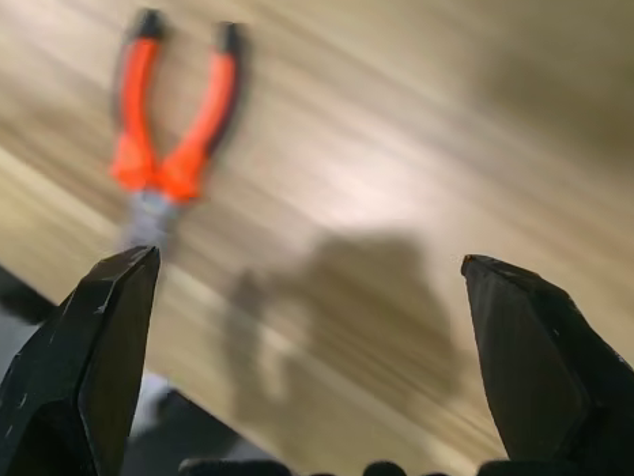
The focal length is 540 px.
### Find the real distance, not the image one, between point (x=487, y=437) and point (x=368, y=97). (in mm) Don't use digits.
one hundred seventy-one millimetres

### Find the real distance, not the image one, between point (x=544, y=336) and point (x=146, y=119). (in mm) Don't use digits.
two hundred twenty-two millimetres

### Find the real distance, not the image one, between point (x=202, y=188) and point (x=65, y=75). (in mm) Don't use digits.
ninety-seven millimetres

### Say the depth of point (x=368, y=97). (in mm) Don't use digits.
two hundred sixty millimetres

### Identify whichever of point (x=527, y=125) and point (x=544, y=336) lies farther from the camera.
point (x=527, y=125)

